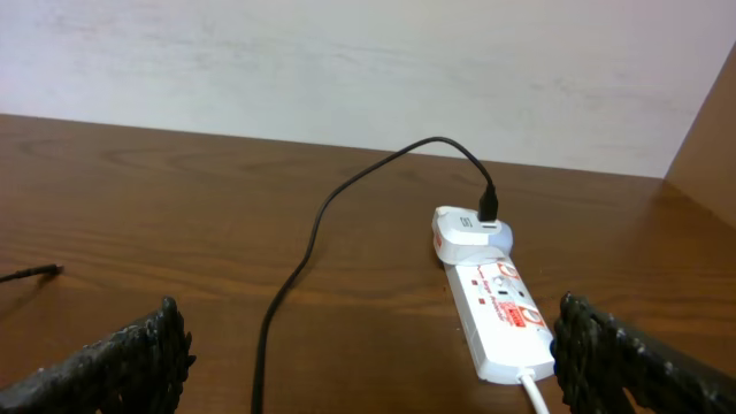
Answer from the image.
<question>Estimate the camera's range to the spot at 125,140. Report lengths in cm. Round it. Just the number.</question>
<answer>58</answer>
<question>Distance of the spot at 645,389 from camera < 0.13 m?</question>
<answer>Yes</answer>
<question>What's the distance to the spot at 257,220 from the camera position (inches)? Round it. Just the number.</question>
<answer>17</answer>
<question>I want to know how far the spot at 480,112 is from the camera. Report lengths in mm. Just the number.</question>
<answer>603</answer>
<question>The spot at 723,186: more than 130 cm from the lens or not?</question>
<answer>No</answer>
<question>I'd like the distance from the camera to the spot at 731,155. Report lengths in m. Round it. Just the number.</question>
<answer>0.54</answer>
